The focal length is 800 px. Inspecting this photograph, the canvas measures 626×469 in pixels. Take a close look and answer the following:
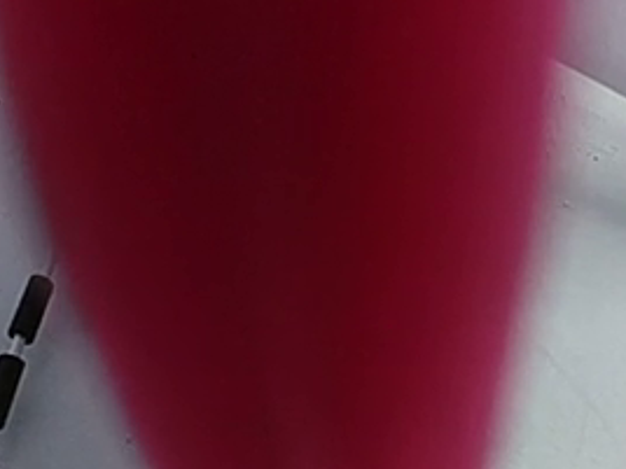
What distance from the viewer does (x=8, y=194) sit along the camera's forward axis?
316 mm

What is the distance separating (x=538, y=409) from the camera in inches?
12.74

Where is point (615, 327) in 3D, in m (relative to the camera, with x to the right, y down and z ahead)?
(0.147, 0.046, 0.367)

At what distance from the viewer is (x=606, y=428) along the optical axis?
1.070 feet

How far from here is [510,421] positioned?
317 millimetres

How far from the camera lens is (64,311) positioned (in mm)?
291

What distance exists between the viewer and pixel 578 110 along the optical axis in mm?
480

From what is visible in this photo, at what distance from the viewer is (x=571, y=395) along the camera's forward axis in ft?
1.092

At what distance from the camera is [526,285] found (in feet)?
1.212

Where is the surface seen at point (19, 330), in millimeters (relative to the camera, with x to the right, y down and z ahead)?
(-107, 34, 276)

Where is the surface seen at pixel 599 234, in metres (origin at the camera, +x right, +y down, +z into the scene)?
(0.153, 0.000, 0.408)

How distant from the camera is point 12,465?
0.812ft
